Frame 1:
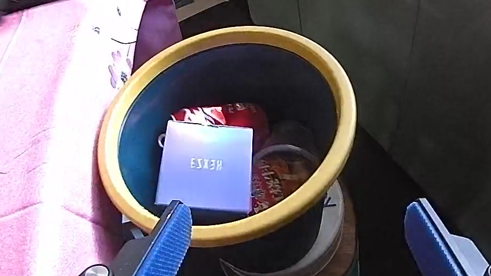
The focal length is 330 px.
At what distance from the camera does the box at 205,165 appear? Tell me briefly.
Maybe 10.6 in.

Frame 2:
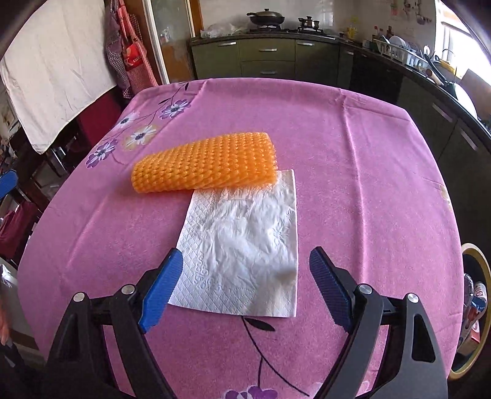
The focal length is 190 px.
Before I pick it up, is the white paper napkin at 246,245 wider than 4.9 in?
No

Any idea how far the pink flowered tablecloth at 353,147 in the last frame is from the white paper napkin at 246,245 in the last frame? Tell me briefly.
About 7.0 in apart.

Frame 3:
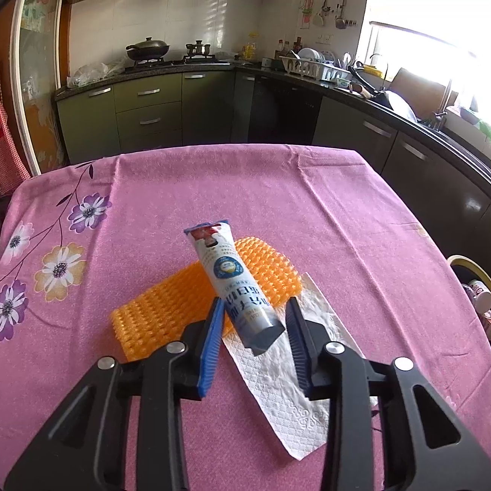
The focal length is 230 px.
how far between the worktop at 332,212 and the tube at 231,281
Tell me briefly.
8.0 in

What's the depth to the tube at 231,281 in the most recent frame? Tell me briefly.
The camera is 4.8 in from the tube at 231,281 in the most recent frame.

